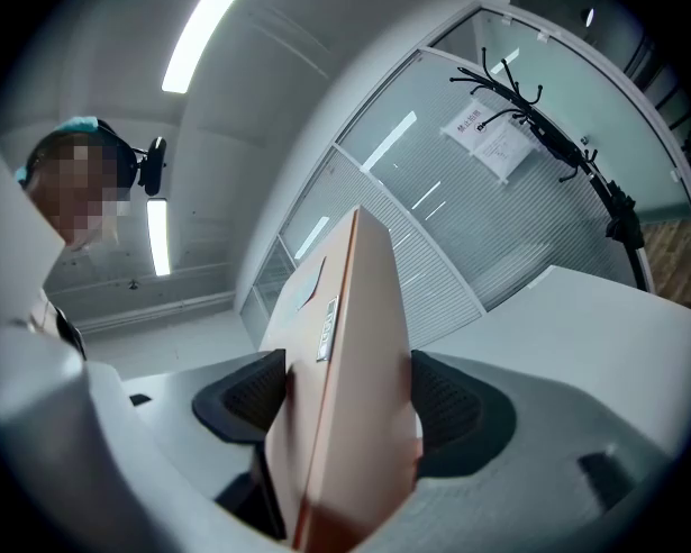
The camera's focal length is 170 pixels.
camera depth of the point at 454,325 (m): 0.90
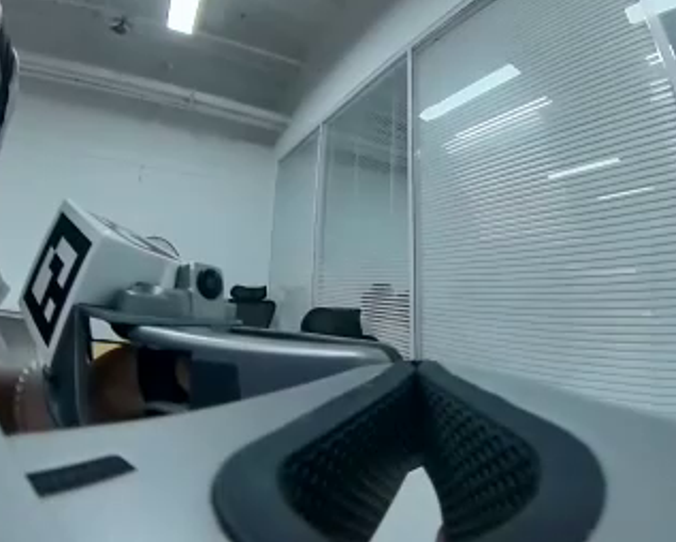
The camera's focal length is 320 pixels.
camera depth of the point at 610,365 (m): 0.65
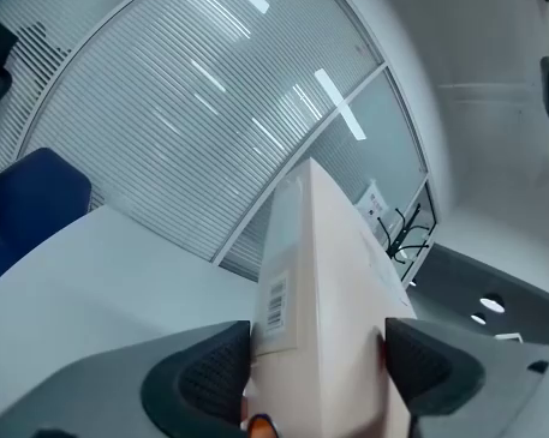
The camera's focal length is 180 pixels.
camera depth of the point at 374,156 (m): 1.03
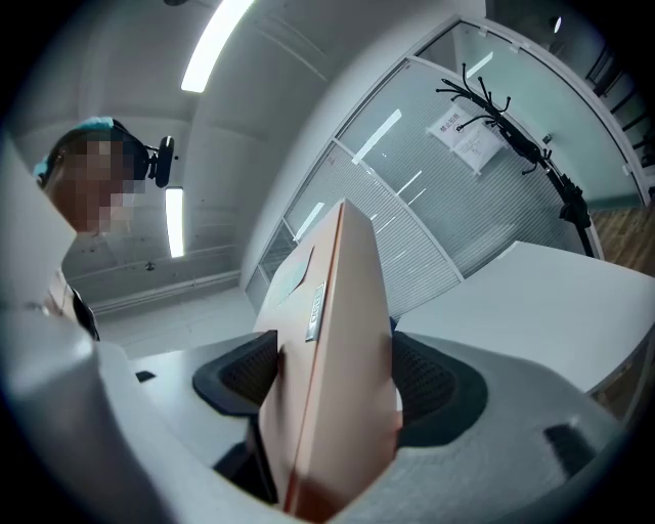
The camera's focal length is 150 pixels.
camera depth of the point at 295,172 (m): 1.58
